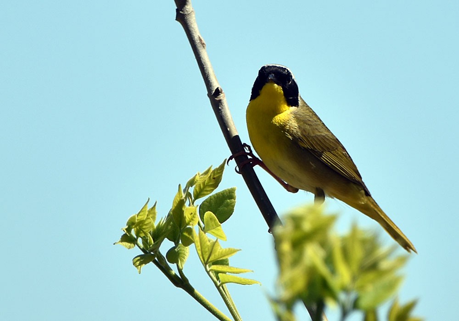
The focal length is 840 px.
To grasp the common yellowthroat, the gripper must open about 35 millimetres.
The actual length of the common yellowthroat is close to 112 millimetres.
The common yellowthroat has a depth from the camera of 417 millimetres.
